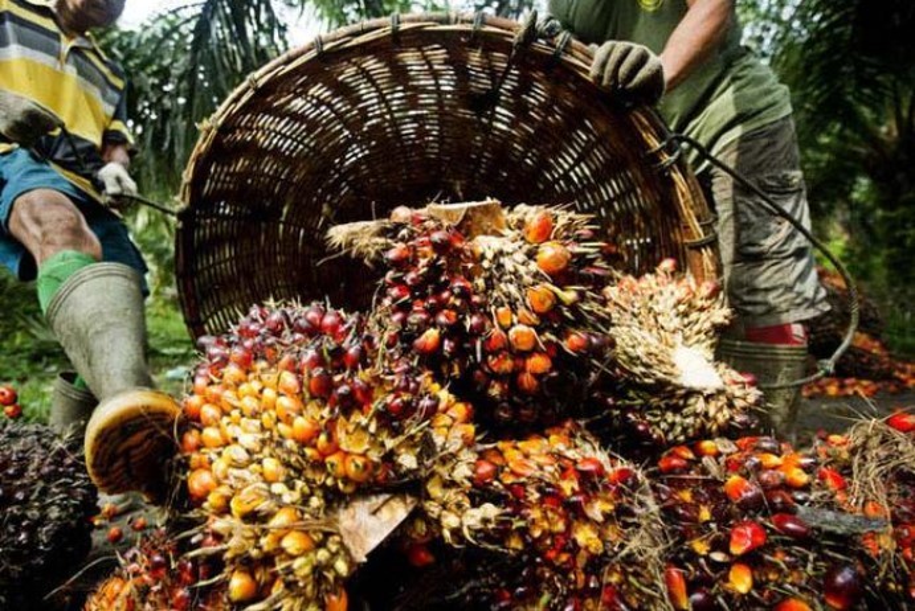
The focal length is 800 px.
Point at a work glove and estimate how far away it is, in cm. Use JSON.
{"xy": [629, 72], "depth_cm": 115.2}
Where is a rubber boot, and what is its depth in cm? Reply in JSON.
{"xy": [115, 380], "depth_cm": 103.2}
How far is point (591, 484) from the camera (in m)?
0.96
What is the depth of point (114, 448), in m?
0.92
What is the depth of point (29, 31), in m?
1.72
